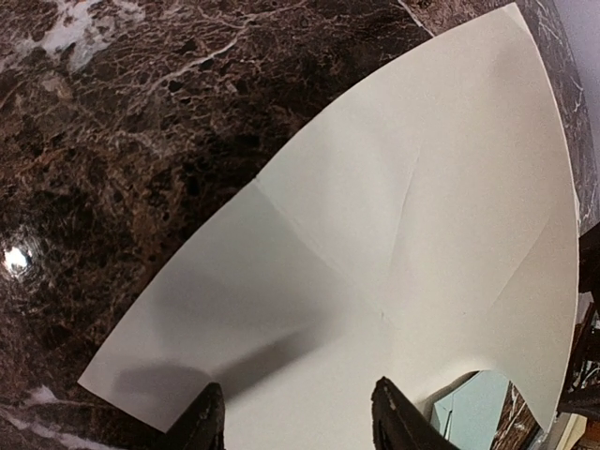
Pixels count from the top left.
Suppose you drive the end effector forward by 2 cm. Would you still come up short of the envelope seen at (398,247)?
Yes.
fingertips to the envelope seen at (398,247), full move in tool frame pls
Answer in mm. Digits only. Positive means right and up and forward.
[+40, +28, +48]
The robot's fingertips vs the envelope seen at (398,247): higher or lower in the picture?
Lower.
